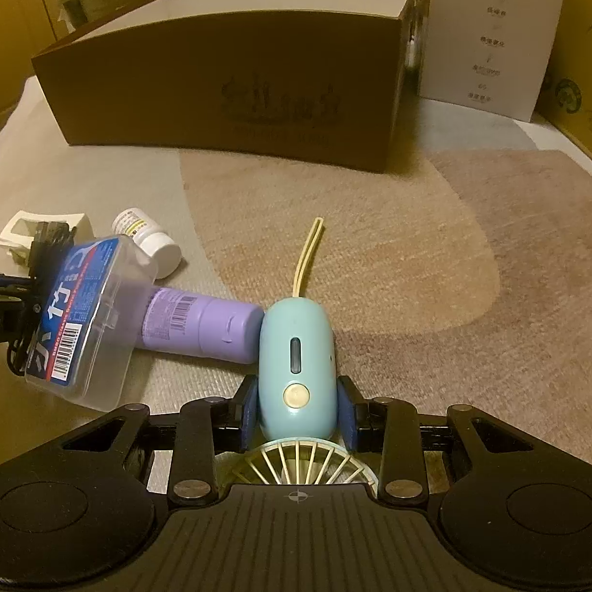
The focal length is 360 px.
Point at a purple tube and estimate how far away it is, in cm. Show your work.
Location: (183, 322)
Edges: (196, 356), (205, 295)
Apparent size = √((205 - 196)² + (356 - 295)²) = 62 px
Actual size ≈ 2.9 cm
Depth = focal length · actual size / apparent size = 360 · 2.9 / 62 = 16.8 cm
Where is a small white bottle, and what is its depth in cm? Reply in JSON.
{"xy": [133, 222], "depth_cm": 19.9}
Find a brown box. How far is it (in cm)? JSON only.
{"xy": [304, 82], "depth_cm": 20.5}
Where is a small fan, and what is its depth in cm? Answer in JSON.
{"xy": [291, 459], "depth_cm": 11.0}
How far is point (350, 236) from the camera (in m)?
0.22
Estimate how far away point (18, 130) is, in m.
0.38
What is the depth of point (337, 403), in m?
0.12
